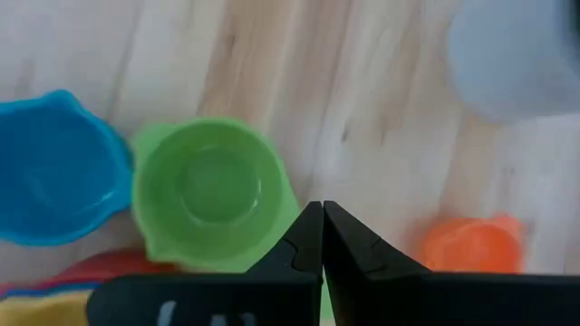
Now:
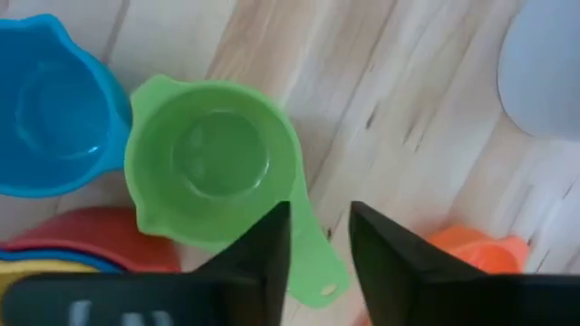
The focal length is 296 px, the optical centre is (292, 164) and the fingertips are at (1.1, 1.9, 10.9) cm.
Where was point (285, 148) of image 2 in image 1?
[271, 169]
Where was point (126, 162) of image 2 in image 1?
[131, 196]
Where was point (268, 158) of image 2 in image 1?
[259, 179]
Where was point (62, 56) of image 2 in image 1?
[73, 120]
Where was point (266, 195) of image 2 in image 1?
[265, 213]
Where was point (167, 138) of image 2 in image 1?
[166, 175]
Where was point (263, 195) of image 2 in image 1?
[262, 213]
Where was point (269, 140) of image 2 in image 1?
[256, 165]
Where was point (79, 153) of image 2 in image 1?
[88, 203]
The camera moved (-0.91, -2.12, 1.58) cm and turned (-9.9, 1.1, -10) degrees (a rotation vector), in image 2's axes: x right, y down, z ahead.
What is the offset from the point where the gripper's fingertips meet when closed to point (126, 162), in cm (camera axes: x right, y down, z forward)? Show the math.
Same point in image 1: (131, 196)
Lens distortion: small
Corrected for the turn = (131, 196) rotated by (9.9, -1.1, 10) degrees = (124, 116)
Shift in y = 116 - 162 = -46 px
Pixels from centre = 116 - 164 = -48 px
Depth = (focal length · move down - pixels from centre · move ahead) / shift = (296 · (-2.12) - (-48) · 1.58) / (-46) = (-627.52 - (-75.84)) / (-46) = -551.68 / (-46) = 12.0 cm
Right of the camera = (x - centre x) · depth / focal length = (126 - 292) · 12.0 / 296 = -6.7 cm
Down from the camera = (y - centre y) · depth / focal length = (162 - 164) · 12.0 / 296 = -0.1 cm
Offset = (right, down, depth) - fingertips = (-6.7, -0.1, 12.0) - (1.1, 1.9, 10.9) = (-7.8, -2.0, 1.1) cm
Would closing now pinch that exact spot? no
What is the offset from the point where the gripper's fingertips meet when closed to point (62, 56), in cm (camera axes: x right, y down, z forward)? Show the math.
Same point in image 1: (73, 120)
Lens distortion: small
Corrected for the turn = (73, 120) rotated by (9.9, -1.1, 10) degrees = (68, 24)
Shift in y = 24 - 56 = -32 px
Pixels from centre = 24 - 164 = -140 px
Depth = (focal length · move down - pixels from centre · move ahead) / shift = (296 · (-2.12) - (-140) · 1.58) / (-32) = (-627.52 - (-221.2)) / (-32) = -406.32 / (-32) = 12.7 cm
Right of the camera = (x - centre x) · depth / focal length = (62 - 292) · 12.7 / 296 = -9.9 cm
Down from the camera = (y - centre y) · depth / focal length = (56 - 164) · 12.7 / 296 = -4.6 cm
Offset = (right, down, depth) - fingertips = (-9.9, -4.6, 12.7) - (1.1, 1.9, 10.9) = (-11.0, -6.5, 1.8) cm
Would closing now pinch that exact spot? no
